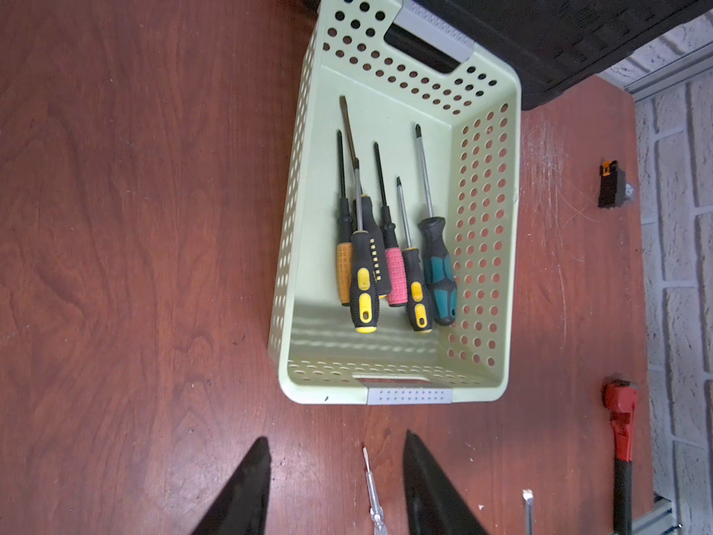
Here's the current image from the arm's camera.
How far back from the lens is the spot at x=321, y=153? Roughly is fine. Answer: About 30 centimeters.
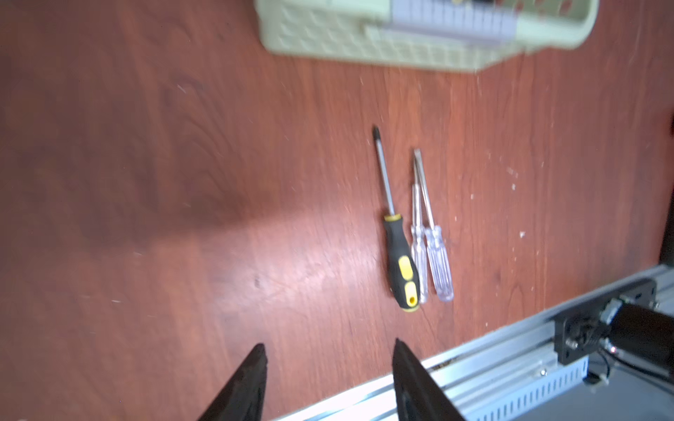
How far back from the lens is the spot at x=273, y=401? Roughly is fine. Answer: About 22 centimeters.
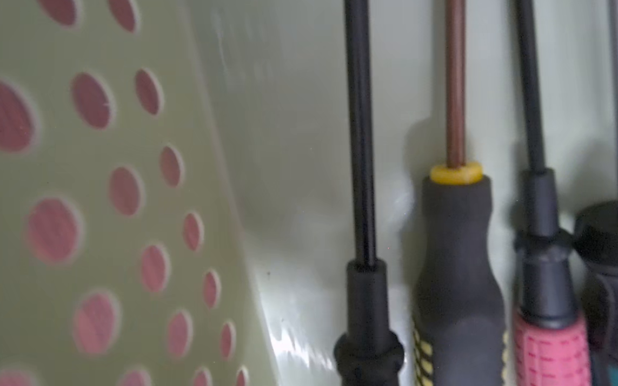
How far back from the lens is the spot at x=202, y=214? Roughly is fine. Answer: About 10 centimeters.
